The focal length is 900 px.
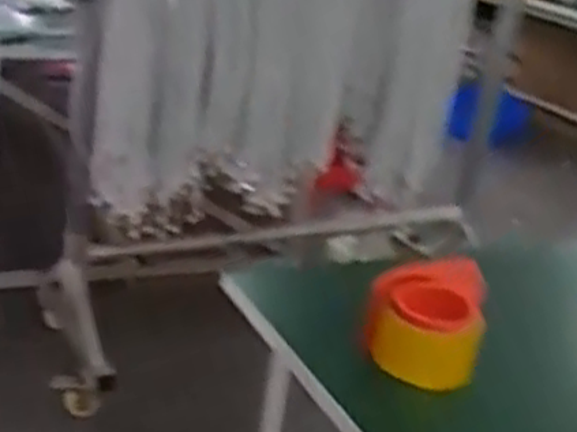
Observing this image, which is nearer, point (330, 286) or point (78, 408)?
point (330, 286)

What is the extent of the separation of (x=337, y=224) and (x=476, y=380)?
3.874 feet

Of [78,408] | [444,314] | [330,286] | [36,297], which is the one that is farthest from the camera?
[36,297]

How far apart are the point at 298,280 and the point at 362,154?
1.248 meters

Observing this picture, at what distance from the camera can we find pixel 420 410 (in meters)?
1.263

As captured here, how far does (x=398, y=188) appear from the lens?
2.443m

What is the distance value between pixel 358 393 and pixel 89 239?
41.48 inches

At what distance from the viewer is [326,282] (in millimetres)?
1151

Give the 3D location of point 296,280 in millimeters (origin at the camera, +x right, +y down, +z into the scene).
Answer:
(10, 82, 1145)

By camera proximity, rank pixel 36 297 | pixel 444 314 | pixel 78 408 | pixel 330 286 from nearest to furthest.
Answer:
pixel 444 314 → pixel 330 286 → pixel 78 408 → pixel 36 297

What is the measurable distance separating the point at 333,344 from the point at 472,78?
1589 millimetres

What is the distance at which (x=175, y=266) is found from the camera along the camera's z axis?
2.325 meters

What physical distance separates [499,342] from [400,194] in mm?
1218

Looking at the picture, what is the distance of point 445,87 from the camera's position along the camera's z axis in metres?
2.316

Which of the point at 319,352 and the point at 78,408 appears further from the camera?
the point at 78,408

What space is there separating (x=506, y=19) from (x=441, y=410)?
151.9 centimetres

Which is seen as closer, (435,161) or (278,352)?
(278,352)

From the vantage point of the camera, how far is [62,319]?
2.307m

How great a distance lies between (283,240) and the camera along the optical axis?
2354 millimetres

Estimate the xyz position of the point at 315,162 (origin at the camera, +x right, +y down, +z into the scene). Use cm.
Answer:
(6.9, -13.5, 230.2)

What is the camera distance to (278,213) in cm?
223.7

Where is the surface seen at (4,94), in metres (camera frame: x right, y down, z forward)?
(-0.703, -0.301, 2.197)

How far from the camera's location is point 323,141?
232.2 centimetres
